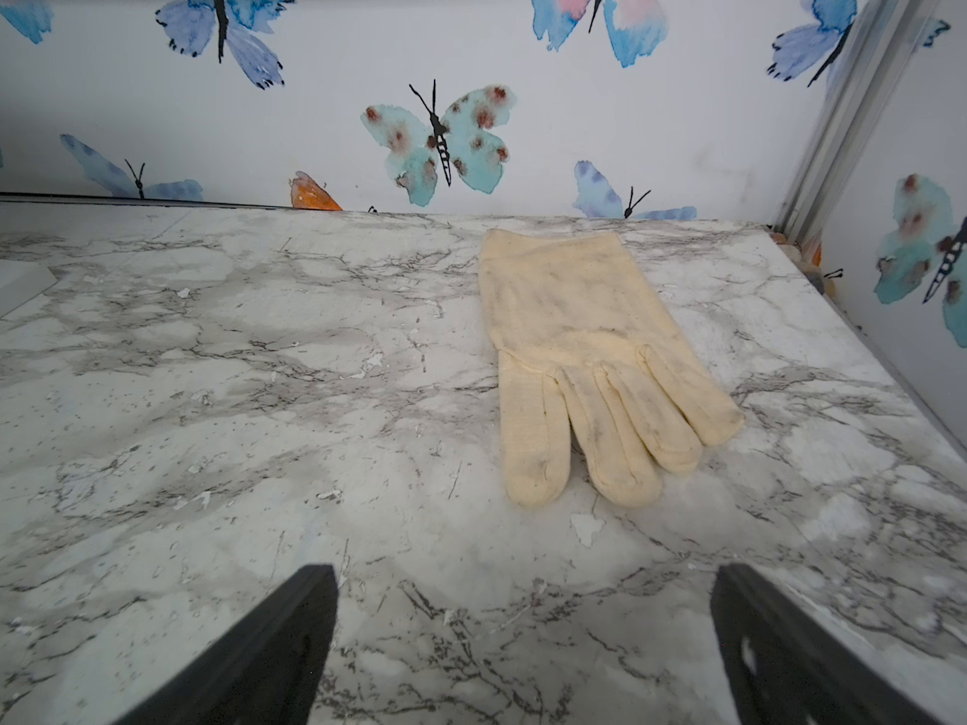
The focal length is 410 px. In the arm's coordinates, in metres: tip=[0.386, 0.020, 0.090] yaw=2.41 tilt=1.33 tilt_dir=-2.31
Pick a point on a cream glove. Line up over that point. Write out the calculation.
Cream glove: at (598, 364)
Where the gripper would land: (510, 690)
Error right in the image ≈ 0.052 m
Error up in the image ≈ 0.153 m
Image right, in the arm's axes = (cos(yaw), sin(yaw)) = (cos(2.41), sin(2.41)) = (-0.744, 0.668)
Image up, in the arm's axes = (-sin(yaw), cos(yaw)) = (-0.668, -0.744)
Move = error right × image right + error up × image up = 0.052 × (-0.744, 0.668) + 0.153 × (-0.668, -0.744) = (-0.141, -0.079) m
Target = tip + move = (0.386, 0.020) + (-0.141, -0.079) = (0.245, -0.059) m
Length of the move = √((-0.141)² + (-0.079)²) = 0.162 m
Lined up before the move (within 0.02 m)? 0.162 ≥ 0.02, so no
